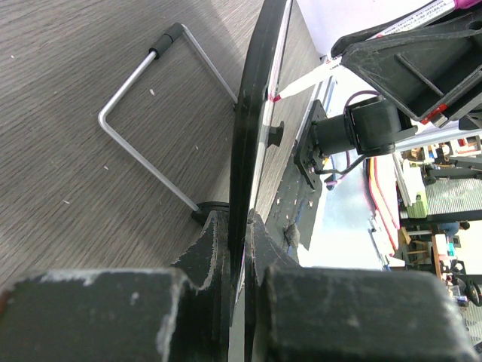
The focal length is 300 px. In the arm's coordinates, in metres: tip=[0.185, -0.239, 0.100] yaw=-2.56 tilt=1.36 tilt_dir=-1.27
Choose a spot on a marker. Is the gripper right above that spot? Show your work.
Marker: pixel (409, 24)
Where the gripper would land: (130, 237)
Error right in the picture ≈ 0.075 m
Error up in the picture ≈ 0.134 m
Picture right, in the arm's axes = (cos(yaw), sin(yaw)) = (cos(-2.56), sin(-2.56)) = (-0.836, -0.549)
Picture up, in the arm's axes = (-sin(yaw), cos(yaw)) = (0.549, -0.836)
Move = error right · picture right + error up · picture up = 0.075 · (-0.836, -0.549) + 0.134 · (0.549, -0.836) = (0.011, -0.153) m
Goal = tip + move = (0.185, -0.239) + (0.011, -0.153) = (0.196, -0.392) m
Distance to move = √(0.011² + (-0.153)²) = 0.153 m
Lined up (within 0.02 m)? 0.153 ≥ 0.02, so no
